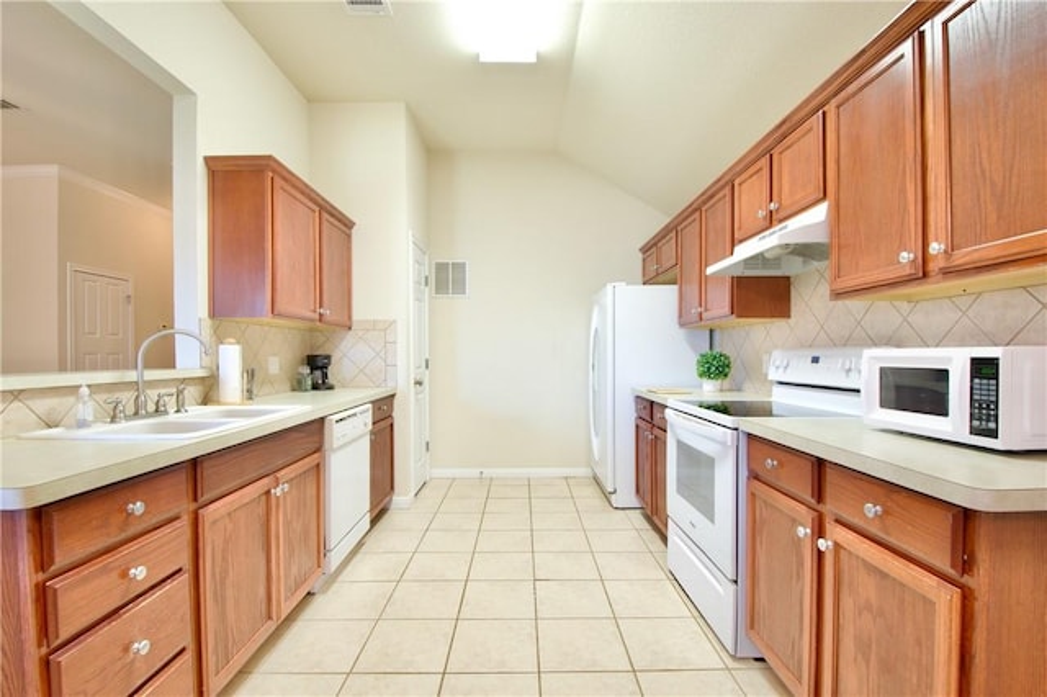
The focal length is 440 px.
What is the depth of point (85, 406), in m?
1.40
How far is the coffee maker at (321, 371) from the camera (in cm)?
301.0
